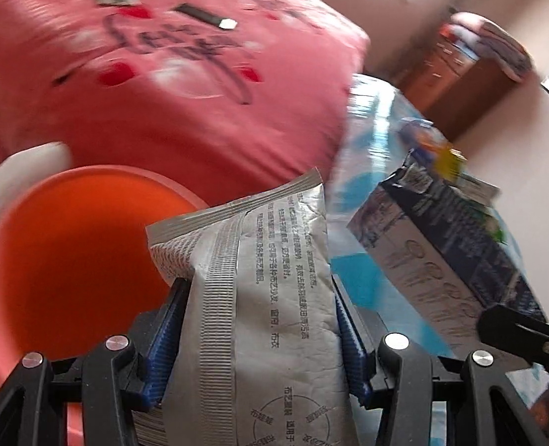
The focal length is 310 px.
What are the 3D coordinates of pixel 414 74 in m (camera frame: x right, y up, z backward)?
(1.127, 1.154, -2.023)

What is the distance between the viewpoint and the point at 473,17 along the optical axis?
119.6cm

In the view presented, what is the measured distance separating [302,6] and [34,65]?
3.704 feet

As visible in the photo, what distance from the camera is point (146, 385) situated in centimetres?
6.4

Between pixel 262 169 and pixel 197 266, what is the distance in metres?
0.264

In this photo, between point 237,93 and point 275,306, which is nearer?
point 275,306

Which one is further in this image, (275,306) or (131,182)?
(131,182)

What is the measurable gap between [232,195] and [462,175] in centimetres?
31.7

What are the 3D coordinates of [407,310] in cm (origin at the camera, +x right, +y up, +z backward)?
(10.4, -6.9, -21.6)

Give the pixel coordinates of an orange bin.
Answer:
(63,264)

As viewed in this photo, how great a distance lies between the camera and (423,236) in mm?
134

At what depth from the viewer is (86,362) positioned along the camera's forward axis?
6.2cm

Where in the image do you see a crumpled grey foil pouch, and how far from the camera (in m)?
(277, 344), 0.086 m

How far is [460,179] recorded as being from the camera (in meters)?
0.369

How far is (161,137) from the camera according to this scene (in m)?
0.321

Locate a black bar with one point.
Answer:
(205,16)

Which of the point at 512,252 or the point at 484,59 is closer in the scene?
the point at 512,252

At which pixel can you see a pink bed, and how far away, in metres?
(143, 81), 0.322 metres

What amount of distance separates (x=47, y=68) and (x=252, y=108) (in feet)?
1.023

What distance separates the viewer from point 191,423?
73 mm

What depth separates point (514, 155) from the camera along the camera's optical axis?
1.105m
